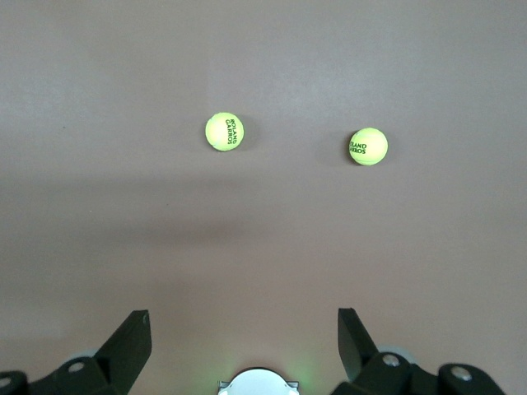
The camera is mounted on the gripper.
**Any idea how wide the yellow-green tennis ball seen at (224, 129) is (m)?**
about 0.066 metres

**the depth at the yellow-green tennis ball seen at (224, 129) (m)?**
about 0.560 metres

